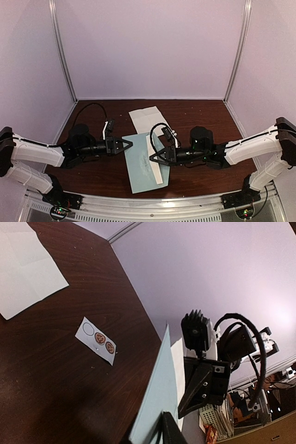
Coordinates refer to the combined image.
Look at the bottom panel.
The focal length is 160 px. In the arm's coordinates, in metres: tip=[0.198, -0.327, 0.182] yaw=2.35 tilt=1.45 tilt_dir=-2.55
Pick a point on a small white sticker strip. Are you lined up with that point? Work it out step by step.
Small white sticker strip: at (95, 340)
Spot straight below the gripper: (46, 431)
Gap right in the image ≈ 0.020 m
Gap up in the image ≈ 0.218 m
Image right, in the arm's axes = (cos(yaw), sin(yaw)) = (cos(2.35), sin(2.35)) = (-0.703, 0.711)
Image up, in the arm's axes = (-sin(yaw), cos(yaw)) = (-0.711, -0.703)
Move = gap right × image right + gap up × image up = 0.020 × (-0.703, 0.711) + 0.218 × (-0.711, -0.703) = (-0.169, -0.139) m
Target = tip + move = (0.198, -0.327) + (-0.169, -0.139) = (0.029, -0.466) m
Distance to move = √((-0.169)² + (-0.139)²) = 0.219 m
Lined up (within 0.02 m)? 0.219 ≥ 0.02, so no
